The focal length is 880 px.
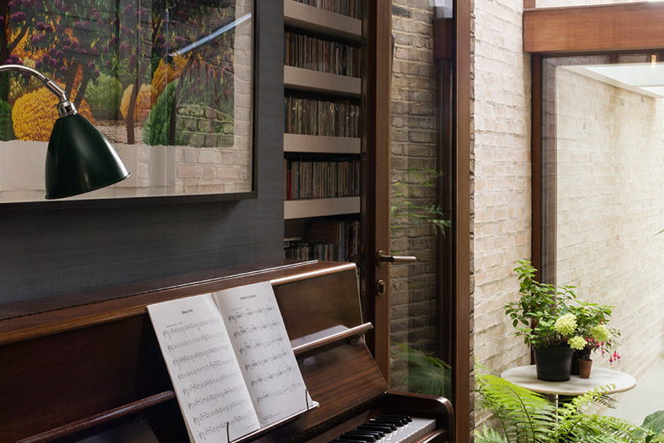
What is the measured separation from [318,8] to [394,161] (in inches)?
23.5

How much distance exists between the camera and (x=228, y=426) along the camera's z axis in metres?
1.75

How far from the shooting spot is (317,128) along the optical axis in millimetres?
3082

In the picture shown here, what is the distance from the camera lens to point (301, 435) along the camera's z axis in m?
1.99

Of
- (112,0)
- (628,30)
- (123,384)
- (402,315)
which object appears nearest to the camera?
(123,384)

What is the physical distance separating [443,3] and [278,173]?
43.5 inches

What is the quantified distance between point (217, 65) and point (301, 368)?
83 centimetres

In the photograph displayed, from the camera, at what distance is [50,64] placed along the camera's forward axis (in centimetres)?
185

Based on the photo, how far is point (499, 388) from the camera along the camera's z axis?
4.33m

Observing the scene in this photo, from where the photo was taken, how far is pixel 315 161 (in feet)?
10.2

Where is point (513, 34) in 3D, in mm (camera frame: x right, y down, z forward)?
(1034, -1067, 4923)

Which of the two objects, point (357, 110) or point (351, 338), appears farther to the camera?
point (357, 110)

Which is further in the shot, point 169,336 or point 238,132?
point 238,132

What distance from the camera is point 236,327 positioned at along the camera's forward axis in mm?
1892

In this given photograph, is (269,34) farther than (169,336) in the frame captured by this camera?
Yes

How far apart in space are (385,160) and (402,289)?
20.1 inches

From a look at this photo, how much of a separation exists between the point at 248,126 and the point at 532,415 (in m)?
2.52

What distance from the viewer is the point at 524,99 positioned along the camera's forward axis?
5085 mm

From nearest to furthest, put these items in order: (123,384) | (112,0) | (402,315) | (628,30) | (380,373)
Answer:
(123,384) → (112,0) → (380,373) → (402,315) → (628,30)

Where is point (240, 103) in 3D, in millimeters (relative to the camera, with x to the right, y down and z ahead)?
(-254, -329, 2477)

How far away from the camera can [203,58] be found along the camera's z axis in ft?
7.58

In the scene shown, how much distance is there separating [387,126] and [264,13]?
63 centimetres

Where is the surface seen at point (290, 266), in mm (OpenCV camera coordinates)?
(-103, 113, 2275)
